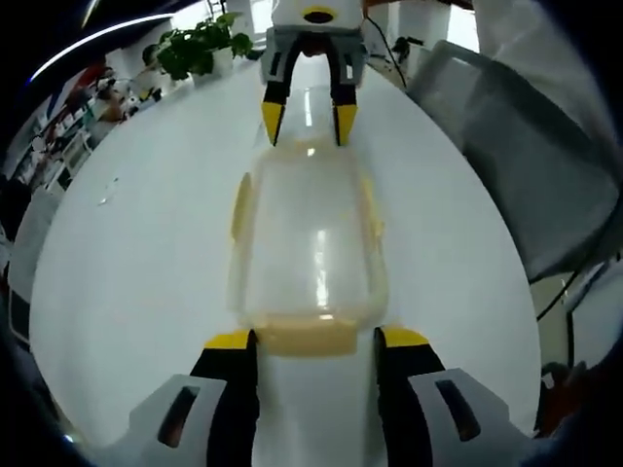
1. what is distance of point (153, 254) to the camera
About 16.0 cm from the camera.
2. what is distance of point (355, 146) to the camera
About 22.8 cm from the camera.
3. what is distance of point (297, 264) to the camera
About 15.3 cm from the camera.
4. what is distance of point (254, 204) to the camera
About 18.4 cm from the camera.
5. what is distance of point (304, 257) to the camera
About 15.5 cm from the camera.
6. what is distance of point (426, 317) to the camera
About 12.6 cm from the camera.
